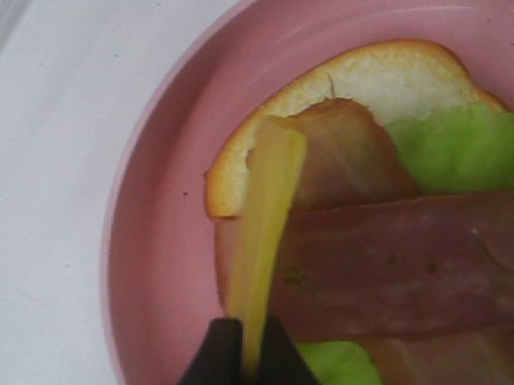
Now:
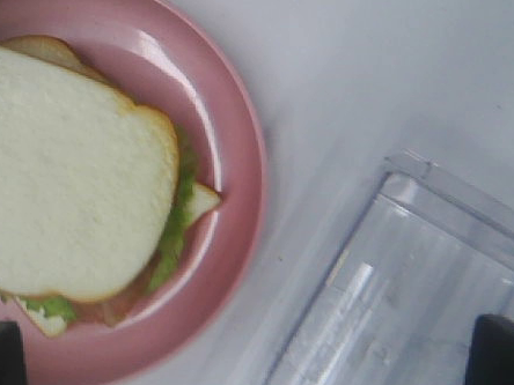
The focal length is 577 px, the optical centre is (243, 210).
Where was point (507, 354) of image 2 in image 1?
on the gripper
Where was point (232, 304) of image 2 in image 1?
out of view
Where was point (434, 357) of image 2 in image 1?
out of view
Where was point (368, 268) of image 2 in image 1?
out of view
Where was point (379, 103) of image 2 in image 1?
out of view
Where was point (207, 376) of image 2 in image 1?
out of view
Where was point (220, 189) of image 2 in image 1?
out of view
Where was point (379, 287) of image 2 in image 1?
out of view
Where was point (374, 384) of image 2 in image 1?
out of view
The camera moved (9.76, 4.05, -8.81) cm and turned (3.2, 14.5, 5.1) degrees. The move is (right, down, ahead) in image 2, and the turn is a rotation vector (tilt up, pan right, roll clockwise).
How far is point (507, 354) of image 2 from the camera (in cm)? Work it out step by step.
Same point in image 1: it moves with the camera, so can't triangulate
Estimated depth ≈ 10.4 cm
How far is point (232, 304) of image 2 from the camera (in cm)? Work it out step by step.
Same point in image 1: out of view, so can't triangulate
Estimated depth ≈ 31.3 cm
